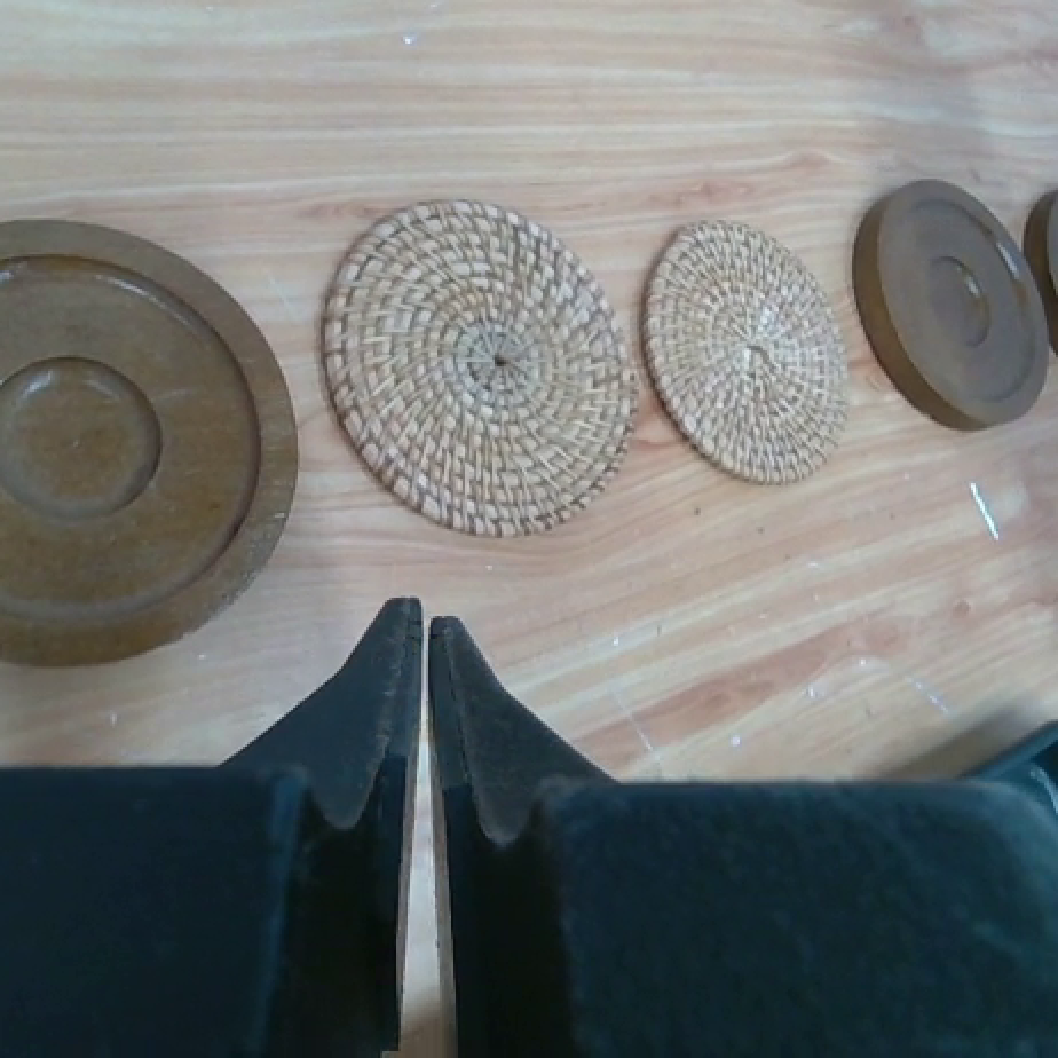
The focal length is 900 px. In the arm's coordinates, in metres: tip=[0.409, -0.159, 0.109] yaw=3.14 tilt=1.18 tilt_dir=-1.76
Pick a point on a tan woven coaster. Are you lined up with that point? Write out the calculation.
Tan woven coaster: pixel (482, 381)
Spot straight below the gripper: (276, 673)
Offset right in the image ≈ 0.055 m
Offset up in the image ≈ 0.090 m
Image right, in the arm's axes = (cos(yaw), sin(yaw)) = (cos(3.14), sin(3.14)) = (-1.000, 0.002)
Image up, in the arm's axes = (-sin(yaw), cos(yaw)) = (-0.002, -1.000)
Move = offset right × image right + offset up × image up = 0.055 × (-1.000, 0.002) + 0.090 × (-0.002, -1.000) = (-0.055, -0.090) m
Target = tip + move = (0.409, -0.159) + (-0.055, -0.090) = (0.354, -0.249) m
Length of the move = √((-0.055)² + (-0.090)²) = 0.105 m
Lined up (within 0.02 m)? 0.105 ≥ 0.02, so no
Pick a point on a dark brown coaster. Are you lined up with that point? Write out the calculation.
Dark brown coaster: pixel (53, 422)
Spot straight below the gripper: (276, 673)
Offset right in the image ≈ -0.062 m
Offset up in the image ≈ 0.056 m
Image right, in the arm's axes = (cos(yaw), sin(yaw)) = (cos(3.14), sin(3.14)) = (-1.000, 0.002)
Image up, in the arm's axes = (-sin(yaw), cos(yaw)) = (-0.002, -1.000)
Move = offset right × image right + offset up × image up = -0.062 × (-1.000, 0.002) + 0.056 × (-0.002, -1.000) = (0.062, -0.056) m
Target = tip + move = (0.409, -0.159) + (0.062, -0.056) = (0.471, -0.215) m
Length of the move = √(0.062² + (-0.056)²) = 0.084 m
Lined up (within 0.02 m)? 0.084 ≥ 0.02, so no
